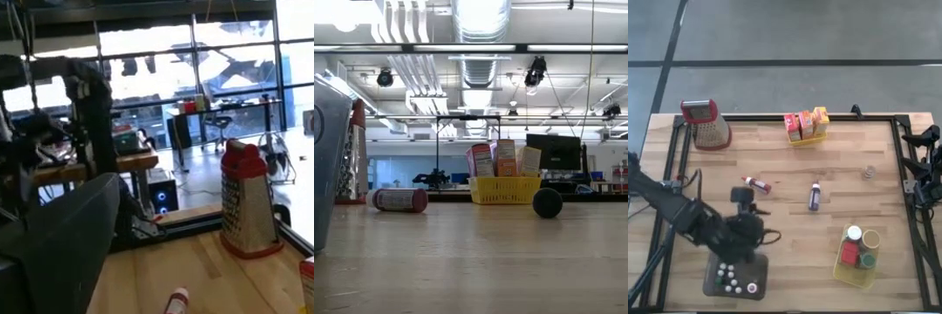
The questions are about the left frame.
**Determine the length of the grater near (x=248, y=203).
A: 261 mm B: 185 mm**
A

